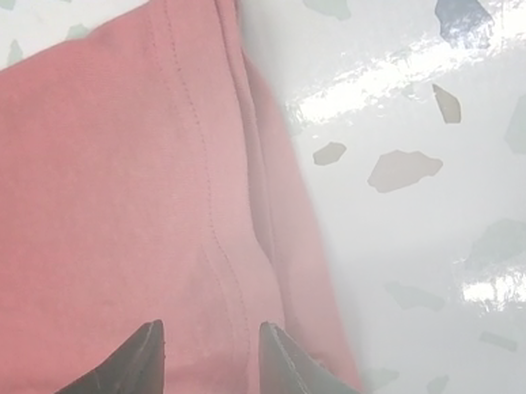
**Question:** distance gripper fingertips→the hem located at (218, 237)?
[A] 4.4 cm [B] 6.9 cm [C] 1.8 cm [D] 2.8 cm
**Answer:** [A]

